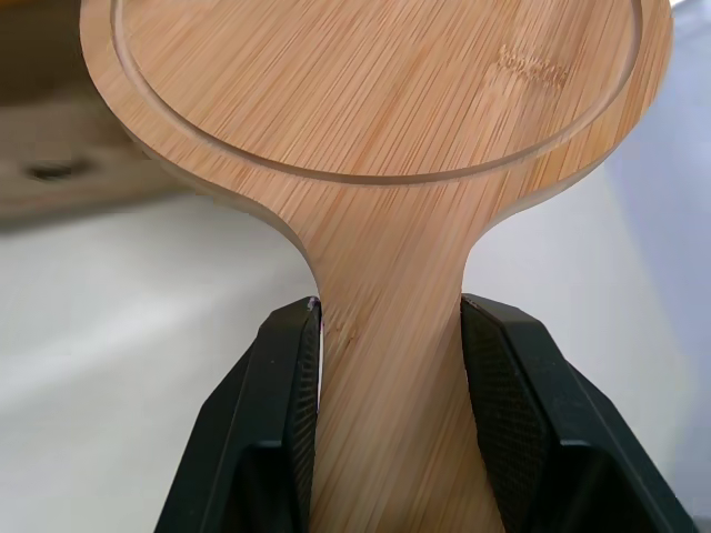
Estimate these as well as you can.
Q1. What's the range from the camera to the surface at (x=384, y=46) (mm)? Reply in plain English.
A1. Its depth is about 126 mm.

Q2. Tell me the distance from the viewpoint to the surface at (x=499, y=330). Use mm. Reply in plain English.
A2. Looks like 74 mm.

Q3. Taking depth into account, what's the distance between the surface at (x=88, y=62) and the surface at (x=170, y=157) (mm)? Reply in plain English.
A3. ~42 mm

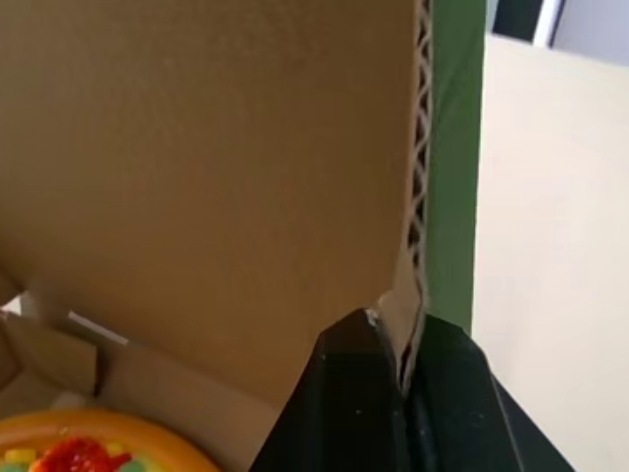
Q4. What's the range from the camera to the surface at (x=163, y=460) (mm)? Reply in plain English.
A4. Its depth is about 264 mm.

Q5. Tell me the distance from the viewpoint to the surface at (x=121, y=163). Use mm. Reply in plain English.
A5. Looks like 155 mm.

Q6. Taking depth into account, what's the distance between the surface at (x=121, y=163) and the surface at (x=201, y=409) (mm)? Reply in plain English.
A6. ~167 mm

